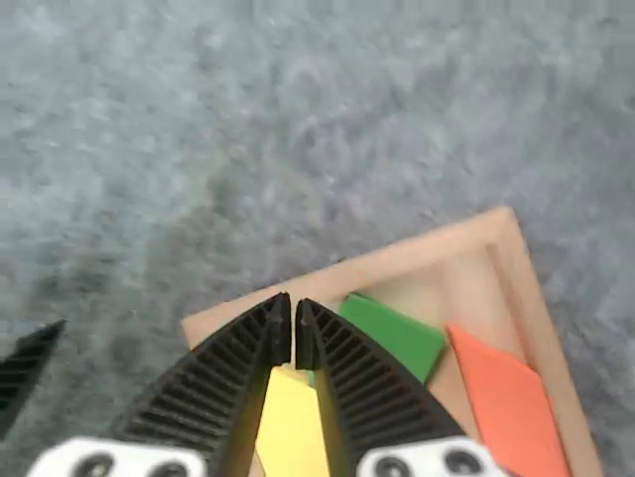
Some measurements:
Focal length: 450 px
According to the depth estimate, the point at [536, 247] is 6.4 inches from the camera.
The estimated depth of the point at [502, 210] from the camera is 6.3 inches.
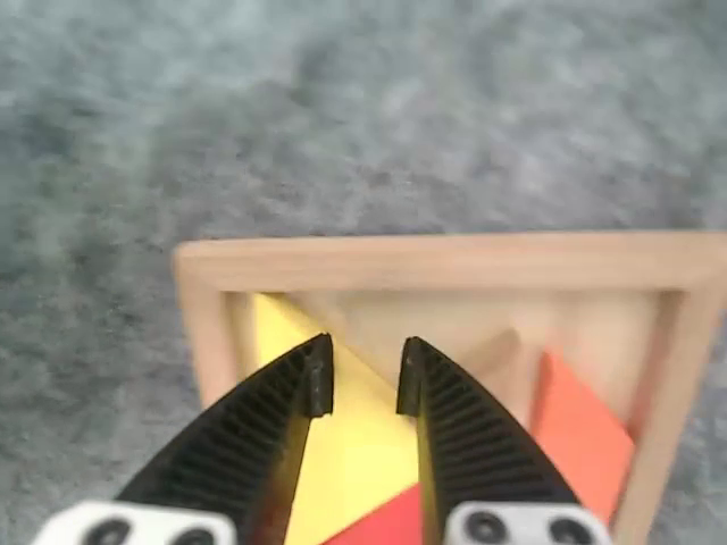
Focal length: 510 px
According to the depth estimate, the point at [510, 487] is 3.1 inches from the camera.
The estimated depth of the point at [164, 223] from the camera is 4.6 inches.
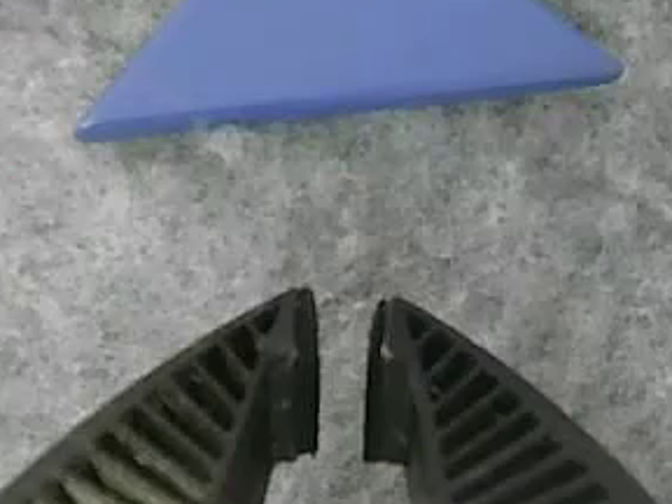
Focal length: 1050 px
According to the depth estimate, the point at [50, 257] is 5.3 inches from the camera.
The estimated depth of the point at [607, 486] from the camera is 3.7 inches.
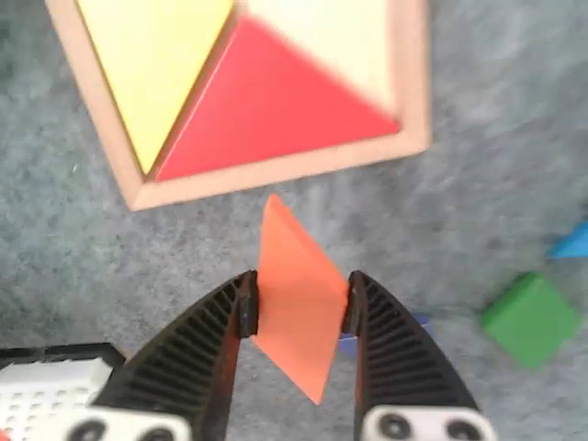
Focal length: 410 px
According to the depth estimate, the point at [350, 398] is 8.8 inches from the camera.
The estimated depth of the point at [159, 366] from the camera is 3.4 inches.
